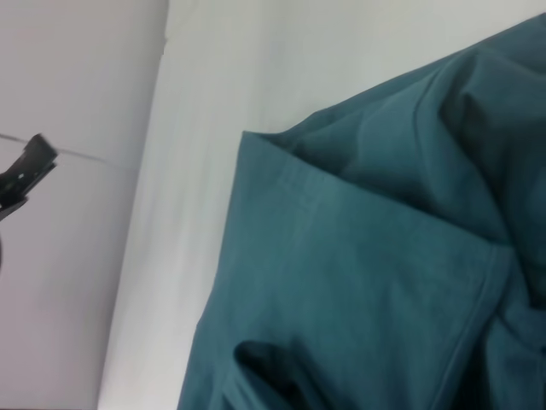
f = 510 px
Question: Which is the more faraway one, the shirt @ column 368, row 255 or the spot at column 118, row 17?
[A] the shirt @ column 368, row 255
[B] the spot at column 118, row 17
Answer: B

Question: Which is the more faraway one, the spot at column 36, row 171 or the spot at column 523, row 333?
[A] the spot at column 523, row 333
[B] the spot at column 36, row 171
Answer: B

Question: Which is the more faraway one, the spot at column 454, row 295 or the spot at column 210, row 232?
[A] the spot at column 454, row 295
[B] the spot at column 210, row 232
Answer: B

Question: Which is the more faraway one, the spot at column 190, row 100 or the spot at column 480, row 173?
[A] the spot at column 190, row 100
[B] the spot at column 480, row 173
Answer: A

Question: Quick check: how far is the spot at column 523, row 333 from the shirt @ column 368, row 255?
[A] 0.070 metres
[B] 0.105 metres
Answer: A

Question: distance the spot at column 480, row 173 and the spot at column 118, row 17
[A] 1.741 metres
[B] 0.821 metres
Answer: B

Question: Let me check the distance from the spot at column 454, row 295 to the spot at column 190, row 100.
[A] 0.287 metres
[B] 0.967 metres
[C] 0.527 metres
Answer: C

